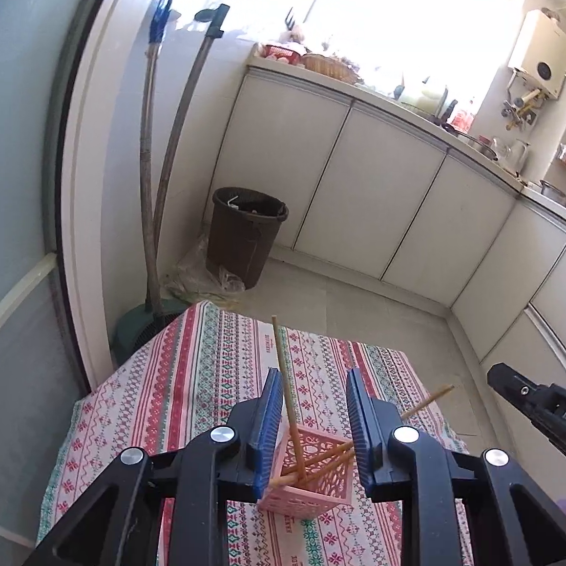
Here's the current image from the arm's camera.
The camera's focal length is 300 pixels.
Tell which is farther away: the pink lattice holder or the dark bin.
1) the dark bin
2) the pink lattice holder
1
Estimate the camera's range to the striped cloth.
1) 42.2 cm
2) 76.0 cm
1
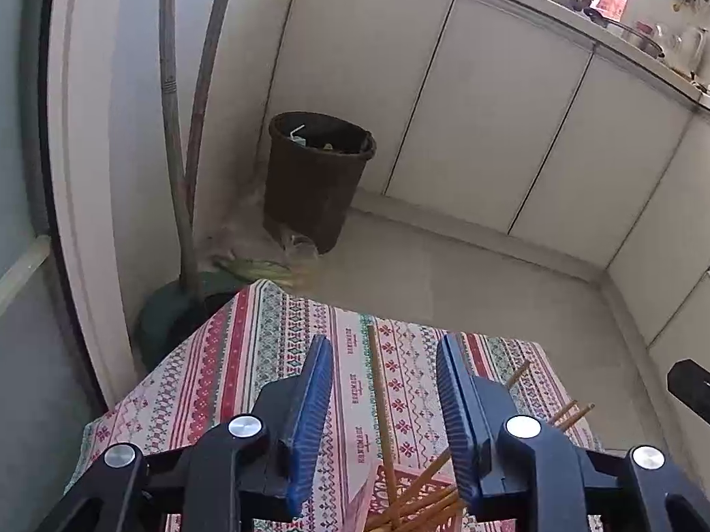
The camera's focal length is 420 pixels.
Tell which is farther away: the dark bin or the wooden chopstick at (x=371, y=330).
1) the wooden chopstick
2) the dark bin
2
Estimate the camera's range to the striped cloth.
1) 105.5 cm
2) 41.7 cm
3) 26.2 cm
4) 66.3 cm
2
